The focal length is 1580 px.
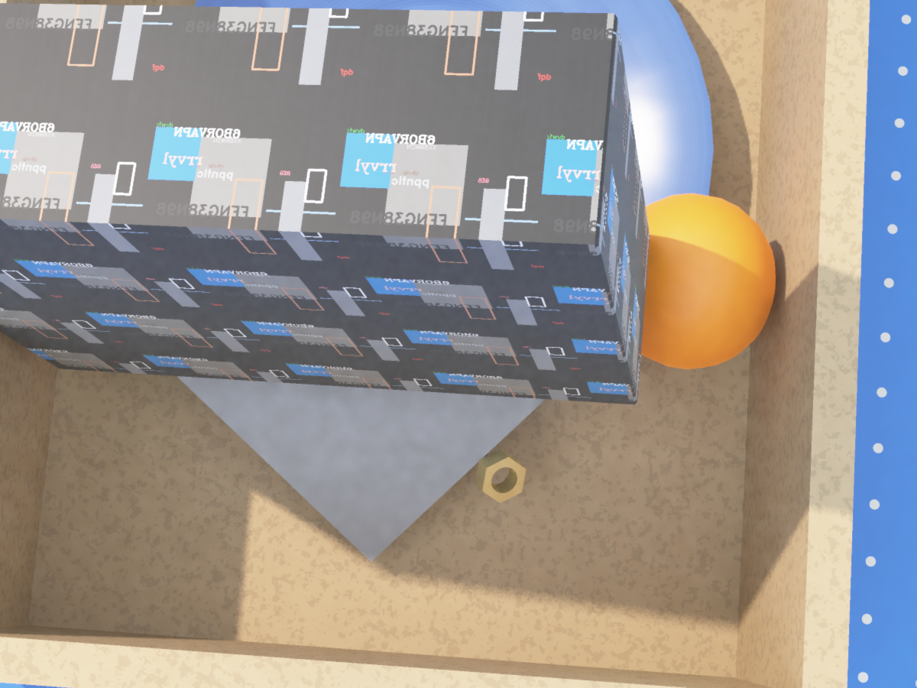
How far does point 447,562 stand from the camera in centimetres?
61.2

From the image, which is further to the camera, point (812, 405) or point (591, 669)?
point (591, 669)

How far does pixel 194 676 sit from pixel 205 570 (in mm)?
123

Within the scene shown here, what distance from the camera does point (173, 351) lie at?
1.745 ft

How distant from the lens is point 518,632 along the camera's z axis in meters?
0.608

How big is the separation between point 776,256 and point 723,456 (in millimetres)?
85

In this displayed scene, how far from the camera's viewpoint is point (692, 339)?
550 millimetres

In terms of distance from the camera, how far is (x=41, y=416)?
605 millimetres

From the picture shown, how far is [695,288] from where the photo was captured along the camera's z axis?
542 mm

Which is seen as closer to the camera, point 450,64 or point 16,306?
point 450,64

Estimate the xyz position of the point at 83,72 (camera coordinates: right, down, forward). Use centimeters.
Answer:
(-9.9, -7.2, 41.7)

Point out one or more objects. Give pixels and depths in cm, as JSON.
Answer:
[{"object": "box", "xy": [324, 197], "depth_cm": 39.6}]

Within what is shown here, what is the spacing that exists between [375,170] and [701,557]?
10.87 inches

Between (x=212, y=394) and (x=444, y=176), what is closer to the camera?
(x=444, y=176)

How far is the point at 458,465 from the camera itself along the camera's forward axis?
592mm

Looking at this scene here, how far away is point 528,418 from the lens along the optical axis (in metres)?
0.621

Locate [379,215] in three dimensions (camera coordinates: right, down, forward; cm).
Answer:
(-2.0, -3.2, 39.2)

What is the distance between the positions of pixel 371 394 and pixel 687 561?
0.140 meters
